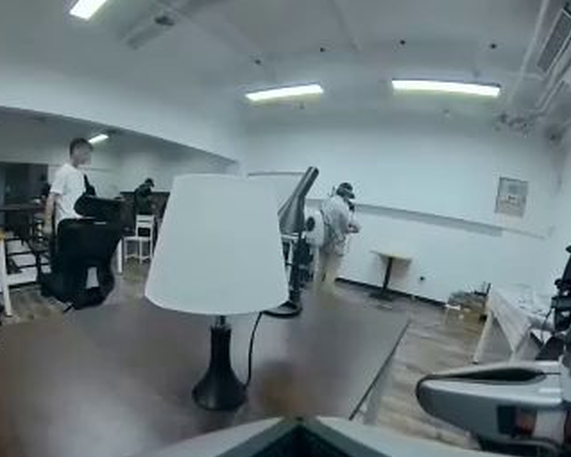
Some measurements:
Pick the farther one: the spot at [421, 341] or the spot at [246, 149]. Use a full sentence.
Of the two, the spot at [421, 341] and the spot at [246, 149], the farther is the spot at [246, 149].
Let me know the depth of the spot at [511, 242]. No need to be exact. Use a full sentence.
The spot at [511, 242] lies at roughly 3.2 meters from the camera.
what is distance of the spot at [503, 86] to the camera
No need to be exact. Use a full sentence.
In this image, the depth of the spot at [503, 86] is roughly 2.7 meters.
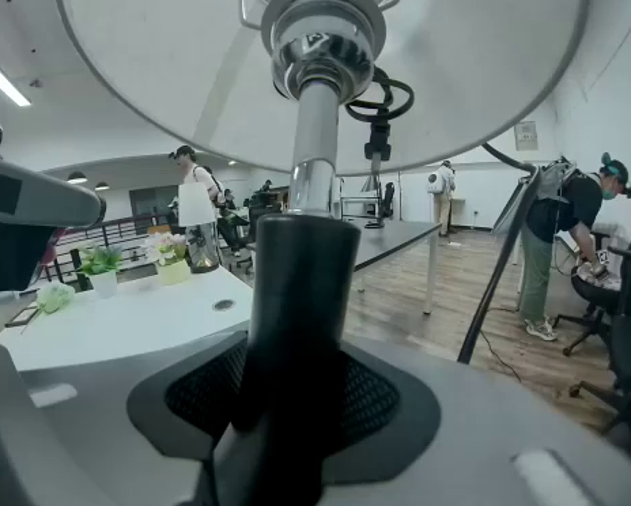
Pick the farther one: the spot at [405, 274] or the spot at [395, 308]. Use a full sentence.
Of the two, the spot at [405, 274] and the spot at [395, 308], the farther is the spot at [405, 274].
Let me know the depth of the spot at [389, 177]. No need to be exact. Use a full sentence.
The spot at [389, 177] lies at roughly 4.7 meters from the camera.
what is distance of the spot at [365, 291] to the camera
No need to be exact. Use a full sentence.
In this image, the depth of the spot at [365, 291] is roughly 2.1 meters.
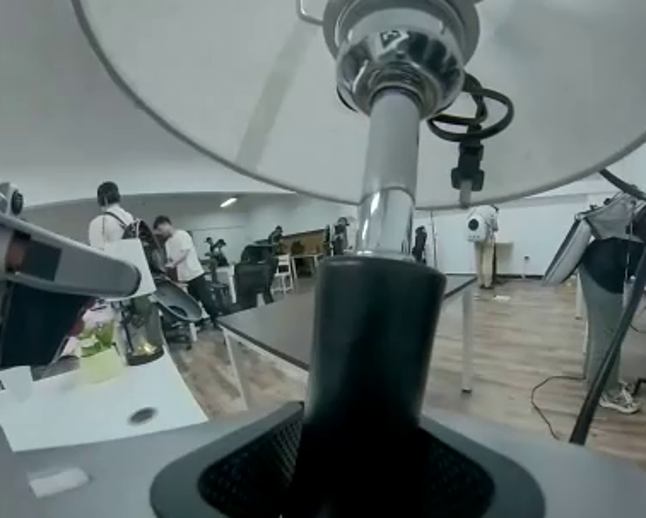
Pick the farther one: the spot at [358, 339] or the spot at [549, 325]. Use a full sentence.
Of the two, the spot at [358, 339] and the spot at [549, 325], the farther is the spot at [549, 325].
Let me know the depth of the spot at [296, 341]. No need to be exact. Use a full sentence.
The spot at [296, 341] lies at roughly 0.8 meters from the camera.
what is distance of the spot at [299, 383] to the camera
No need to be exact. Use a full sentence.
In this image, the depth of the spot at [299, 383] is roughly 1.8 meters.
